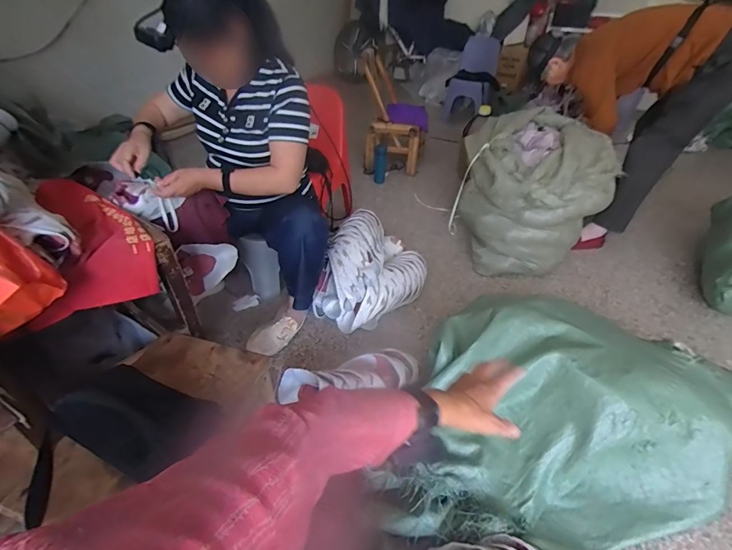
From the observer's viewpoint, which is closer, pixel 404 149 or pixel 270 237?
pixel 270 237

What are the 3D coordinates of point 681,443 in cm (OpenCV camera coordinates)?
(67.4, 35.8, 79.3)

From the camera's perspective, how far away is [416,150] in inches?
87.74

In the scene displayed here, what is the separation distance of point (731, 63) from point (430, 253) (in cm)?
127.4

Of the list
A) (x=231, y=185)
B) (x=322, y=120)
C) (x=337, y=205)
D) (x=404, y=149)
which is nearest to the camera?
(x=231, y=185)

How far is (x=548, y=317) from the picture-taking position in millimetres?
977

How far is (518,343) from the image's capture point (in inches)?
37.16

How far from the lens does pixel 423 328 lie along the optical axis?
4.321ft

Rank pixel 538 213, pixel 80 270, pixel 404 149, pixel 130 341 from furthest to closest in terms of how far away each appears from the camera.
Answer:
pixel 404 149, pixel 538 213, pixel 130 341, pixel 80 270

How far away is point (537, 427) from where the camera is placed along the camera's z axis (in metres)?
0.880

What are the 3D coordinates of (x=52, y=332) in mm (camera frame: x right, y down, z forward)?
(-918, 168, 1087)

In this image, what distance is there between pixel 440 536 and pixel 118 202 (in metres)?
1.226

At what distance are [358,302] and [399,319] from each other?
18.5 cm

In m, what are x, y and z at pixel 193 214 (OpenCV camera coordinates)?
(-0.566, -0.197, 1.216)

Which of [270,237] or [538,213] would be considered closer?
[270,237]

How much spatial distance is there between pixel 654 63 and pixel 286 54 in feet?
4.803

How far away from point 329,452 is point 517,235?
1.290 m

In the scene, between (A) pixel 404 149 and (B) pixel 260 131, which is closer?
(B) pixel 260 131

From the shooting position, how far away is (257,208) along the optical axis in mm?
1259

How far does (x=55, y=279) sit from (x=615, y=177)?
1.706 metres

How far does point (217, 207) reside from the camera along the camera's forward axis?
4.035 ft

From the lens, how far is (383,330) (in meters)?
1.298

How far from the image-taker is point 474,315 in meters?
1.023
